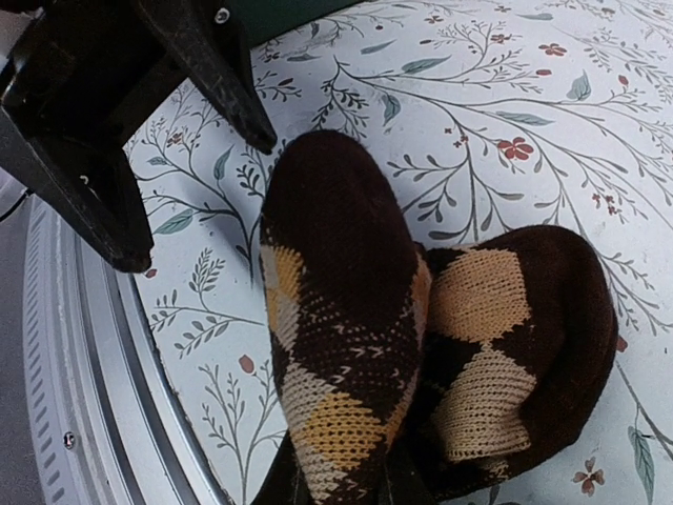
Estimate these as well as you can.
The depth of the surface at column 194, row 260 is 172 mm.
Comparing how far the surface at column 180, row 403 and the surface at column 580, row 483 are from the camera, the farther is the surface at column 180, row 403.
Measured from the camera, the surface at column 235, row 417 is 123 mm away.
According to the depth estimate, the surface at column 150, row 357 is 151 mm from the camera.
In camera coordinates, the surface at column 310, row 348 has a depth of 76 mm.
